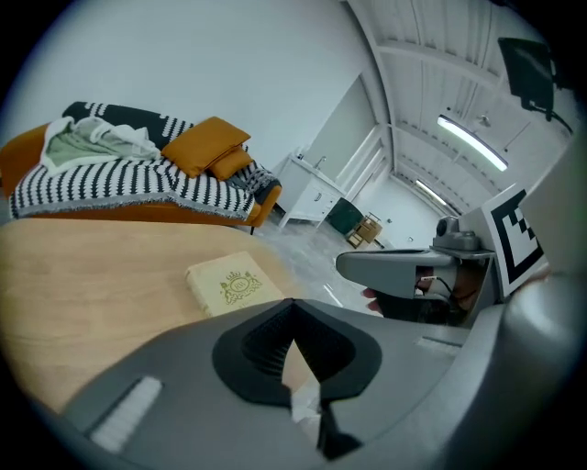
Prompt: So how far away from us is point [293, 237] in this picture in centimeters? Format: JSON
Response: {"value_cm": 164.5}

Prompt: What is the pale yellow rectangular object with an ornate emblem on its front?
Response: It looks like a book.

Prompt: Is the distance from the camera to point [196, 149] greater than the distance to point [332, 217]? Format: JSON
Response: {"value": false}

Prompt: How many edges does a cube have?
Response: Twelve edges

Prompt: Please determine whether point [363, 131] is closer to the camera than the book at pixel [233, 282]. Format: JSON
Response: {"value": false}

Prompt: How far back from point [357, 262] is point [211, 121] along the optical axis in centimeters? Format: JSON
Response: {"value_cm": 65.0}

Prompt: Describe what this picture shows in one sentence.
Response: A gripper is held near a light wooden table with a pale yellow book on it, in a large white room with an orange sofa draped in striped and plain blankets.

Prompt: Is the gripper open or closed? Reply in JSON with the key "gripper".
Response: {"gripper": "open"}

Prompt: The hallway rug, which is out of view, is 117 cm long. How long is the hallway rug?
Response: The hallway rug is 117 cm long.

